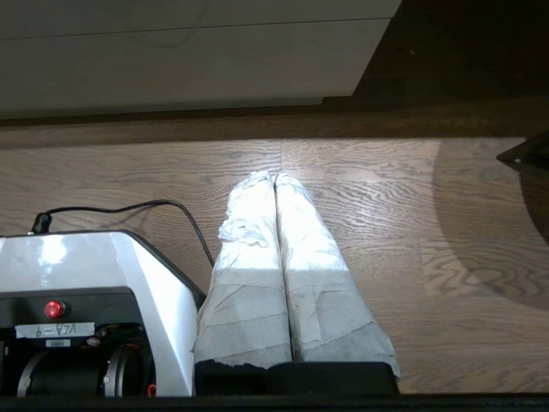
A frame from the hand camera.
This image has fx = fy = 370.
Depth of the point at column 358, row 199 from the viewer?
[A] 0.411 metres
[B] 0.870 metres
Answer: B
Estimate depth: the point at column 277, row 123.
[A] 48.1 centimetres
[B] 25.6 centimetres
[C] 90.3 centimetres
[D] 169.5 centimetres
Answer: C
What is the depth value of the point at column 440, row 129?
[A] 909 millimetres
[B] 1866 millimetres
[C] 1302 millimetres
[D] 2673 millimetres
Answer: A
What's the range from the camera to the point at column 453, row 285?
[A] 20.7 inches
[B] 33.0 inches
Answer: B
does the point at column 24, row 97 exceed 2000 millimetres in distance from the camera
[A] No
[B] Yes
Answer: A
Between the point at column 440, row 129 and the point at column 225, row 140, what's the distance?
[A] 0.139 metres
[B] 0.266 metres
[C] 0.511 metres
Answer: C
